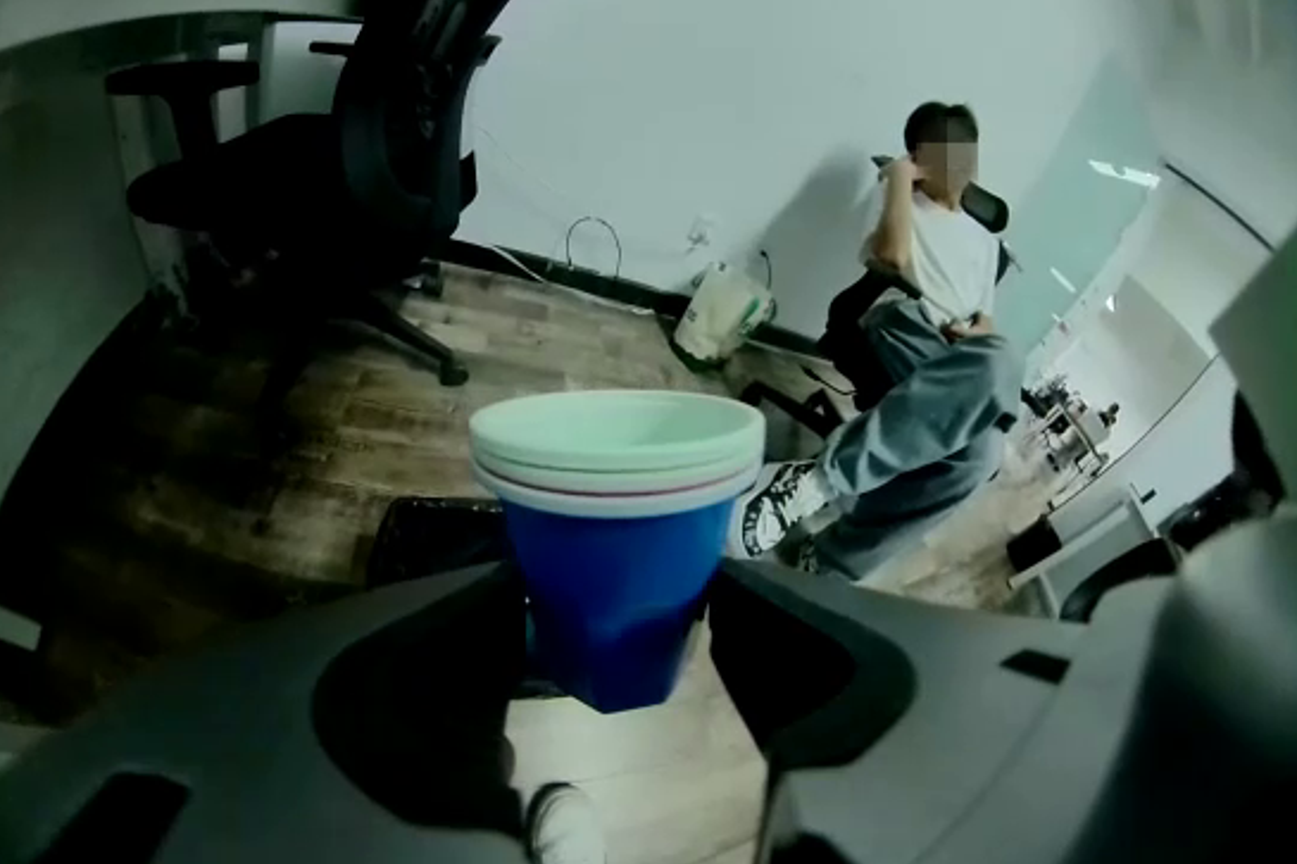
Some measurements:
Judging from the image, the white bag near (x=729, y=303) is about 31 cm long.
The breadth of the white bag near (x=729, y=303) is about 22 cm.
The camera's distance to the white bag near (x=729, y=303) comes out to 108 cm.
